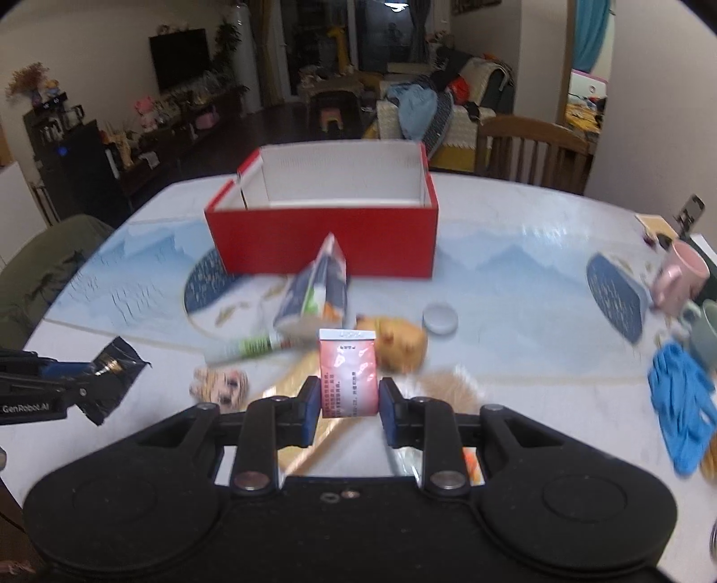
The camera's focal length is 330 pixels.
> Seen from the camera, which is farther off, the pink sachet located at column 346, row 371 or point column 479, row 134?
point column 479, row 134
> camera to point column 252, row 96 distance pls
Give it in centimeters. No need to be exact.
388 cm
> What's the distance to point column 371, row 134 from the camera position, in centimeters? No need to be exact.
191 cm
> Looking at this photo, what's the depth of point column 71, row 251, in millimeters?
655 mm
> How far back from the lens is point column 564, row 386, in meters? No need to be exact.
0.29 m
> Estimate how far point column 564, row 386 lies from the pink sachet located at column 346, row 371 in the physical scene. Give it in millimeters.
275 mm
